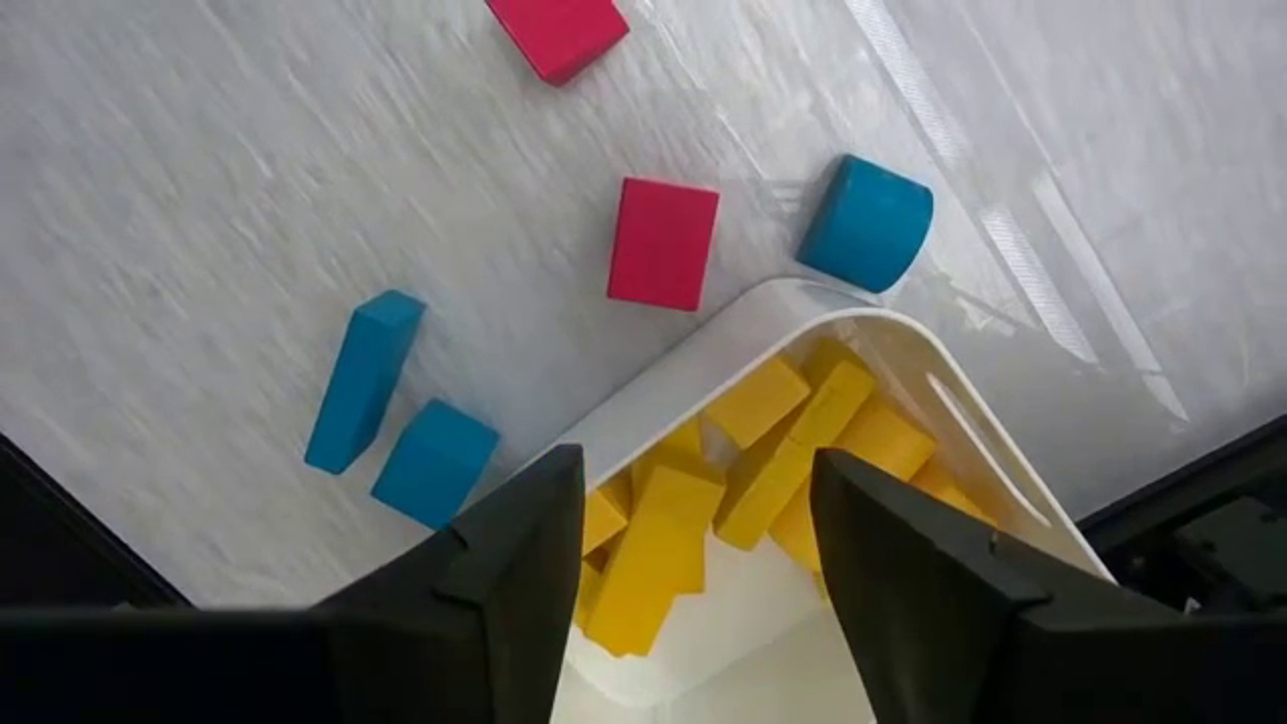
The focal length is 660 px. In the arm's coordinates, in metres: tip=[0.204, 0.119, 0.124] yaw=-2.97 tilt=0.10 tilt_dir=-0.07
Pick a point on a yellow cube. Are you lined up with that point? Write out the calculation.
Yellow cube: at (767, 395)
Where the gripper would land: (707, 368)
Gap right in the image ≈ 0.018 m
Gap up in the image ≈ -0.022 m
Image right, in the arm's axes = (cos(yaw), sin(yaw)) = (cos(-2.97), sin(-2.97)) = (-0.985, -0.171)
Image up, in the arm's axes = (-sin(yaw), cos(yaw)) = (0.171, -0.985)
Move = gap right × image right + gap up × image up = 0.018 × (-0.985, -0.171) + (-0.022) × (0.171, -0.985) = (-0.021, 0.019) m
Goal = tip + move = (0.204, 0.119) + (-0.021, 0.019) = (0.183, 0.138) m
Length of the move = √((-0.021)² + 0.019²) = 0.028 m
Lined up (within 0.02 m)? 0.028 ≥ 0.02, so no
